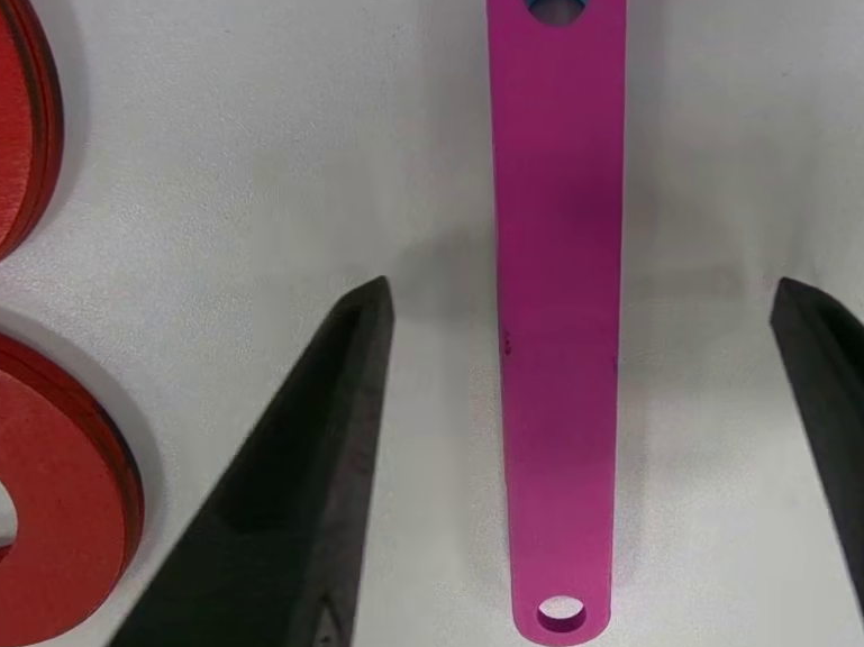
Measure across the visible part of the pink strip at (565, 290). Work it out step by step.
Physical size ~ 2.0 cm
Opposite edges: (498, 290), (620, 290)
Size in the image = 620 - 498 = 122 px
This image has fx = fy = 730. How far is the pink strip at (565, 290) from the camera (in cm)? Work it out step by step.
Depth = focal length * physical size / size in the image = 730 * 2.0 / 122 = 12.0 cm
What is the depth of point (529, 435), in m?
0.13
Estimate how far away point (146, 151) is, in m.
0.12
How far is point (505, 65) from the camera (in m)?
0.10
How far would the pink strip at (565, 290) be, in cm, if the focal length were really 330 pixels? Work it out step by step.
Depth = focal length * physical size / size in the image = 330 * 2.0 / 122 = 5.4 cm
